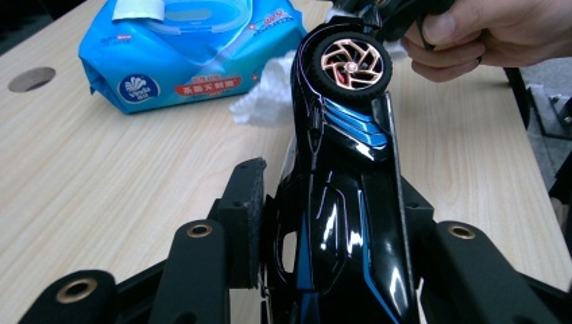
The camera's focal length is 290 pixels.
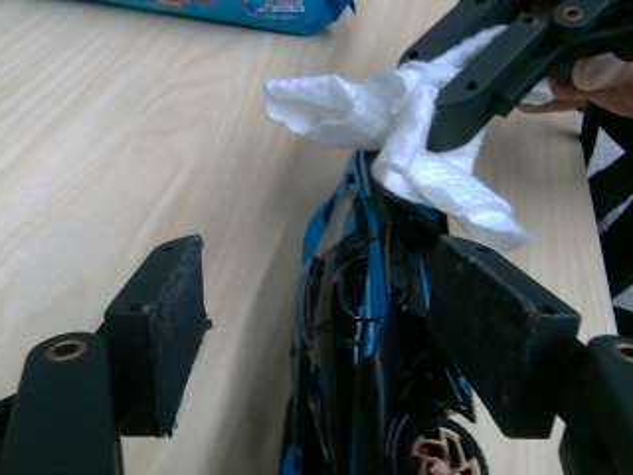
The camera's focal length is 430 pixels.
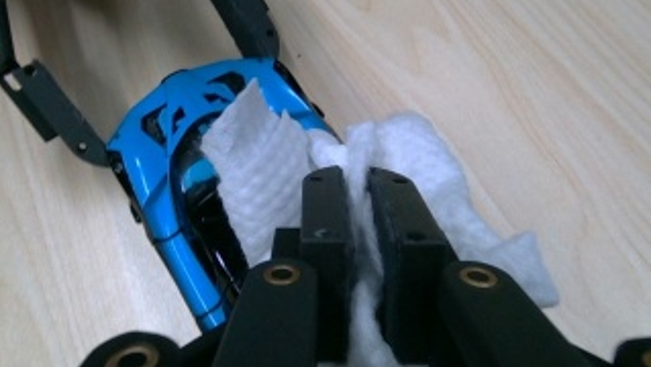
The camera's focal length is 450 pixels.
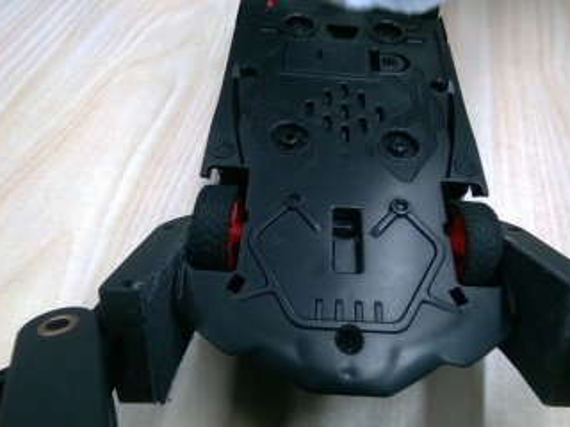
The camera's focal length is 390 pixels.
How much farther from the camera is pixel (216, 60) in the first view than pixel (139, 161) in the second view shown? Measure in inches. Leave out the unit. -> 2.9
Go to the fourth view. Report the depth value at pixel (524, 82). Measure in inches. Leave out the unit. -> 5.9
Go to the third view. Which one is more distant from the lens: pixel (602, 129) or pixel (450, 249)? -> pixel (602, 129)
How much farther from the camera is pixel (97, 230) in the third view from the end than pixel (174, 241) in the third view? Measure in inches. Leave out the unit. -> 1.4
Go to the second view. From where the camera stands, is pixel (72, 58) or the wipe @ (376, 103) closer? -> wipe @ (376, 103)
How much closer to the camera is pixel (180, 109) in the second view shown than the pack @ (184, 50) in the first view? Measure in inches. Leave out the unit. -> 1.8
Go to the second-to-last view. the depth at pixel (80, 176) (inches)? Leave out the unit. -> 6.3
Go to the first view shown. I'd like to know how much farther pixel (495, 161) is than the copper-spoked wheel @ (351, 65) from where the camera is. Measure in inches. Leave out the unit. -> 5.6
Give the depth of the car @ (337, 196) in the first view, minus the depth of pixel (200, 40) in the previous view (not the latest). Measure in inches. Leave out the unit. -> -4.5
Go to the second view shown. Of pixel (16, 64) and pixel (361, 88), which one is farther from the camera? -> pixel (16, 64)
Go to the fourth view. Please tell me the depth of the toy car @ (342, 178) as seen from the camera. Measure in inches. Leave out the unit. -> 3.2
